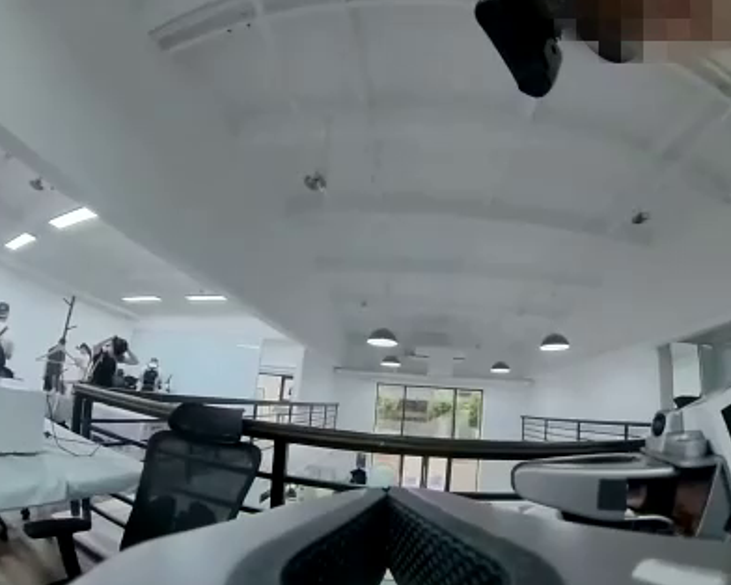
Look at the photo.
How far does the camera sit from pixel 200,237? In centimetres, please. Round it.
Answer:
245 centimetres
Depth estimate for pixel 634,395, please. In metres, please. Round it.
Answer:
3.27 metres
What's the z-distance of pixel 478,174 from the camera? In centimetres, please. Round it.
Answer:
303 centimetres
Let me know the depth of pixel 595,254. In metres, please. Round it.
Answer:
3.69 metres
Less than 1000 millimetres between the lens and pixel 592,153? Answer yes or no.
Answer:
No
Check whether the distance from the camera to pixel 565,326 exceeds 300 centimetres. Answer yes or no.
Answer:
Yes
